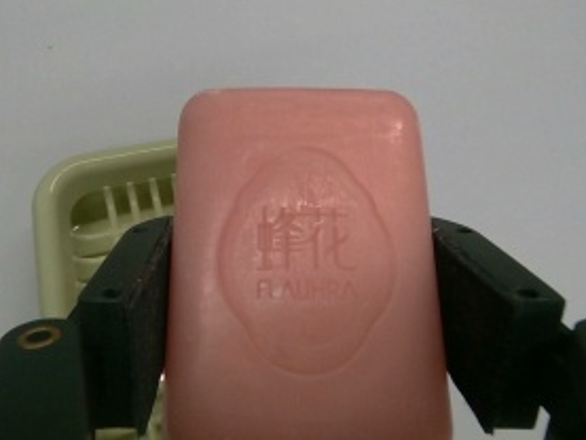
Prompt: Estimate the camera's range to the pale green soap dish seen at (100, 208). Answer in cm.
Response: Approx. 17.0 centimeters.

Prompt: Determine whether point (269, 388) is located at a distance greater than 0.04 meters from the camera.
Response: Yes.

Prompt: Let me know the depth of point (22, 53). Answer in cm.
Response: Approx. 21.4 centimeters.

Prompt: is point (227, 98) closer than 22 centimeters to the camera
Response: Yes.

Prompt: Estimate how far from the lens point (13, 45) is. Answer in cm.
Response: Approx. 21.5 centimeters.

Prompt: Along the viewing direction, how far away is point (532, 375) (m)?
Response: Approx. 0.074 meters.

